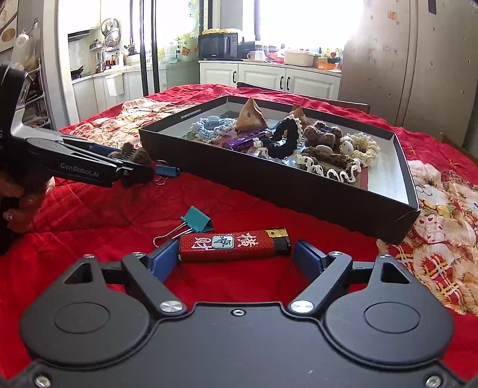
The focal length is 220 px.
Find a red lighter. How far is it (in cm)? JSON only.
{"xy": [234, 243], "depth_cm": 15.6}
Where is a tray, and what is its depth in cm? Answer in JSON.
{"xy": [298, 191], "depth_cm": 18.7}
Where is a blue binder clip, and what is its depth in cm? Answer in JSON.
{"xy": [166, 169], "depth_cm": 24.3}
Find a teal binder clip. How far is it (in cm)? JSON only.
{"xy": [197, 223], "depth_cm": 17.8}
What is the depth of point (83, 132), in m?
0.378
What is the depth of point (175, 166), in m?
0.256
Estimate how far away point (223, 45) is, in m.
1.737
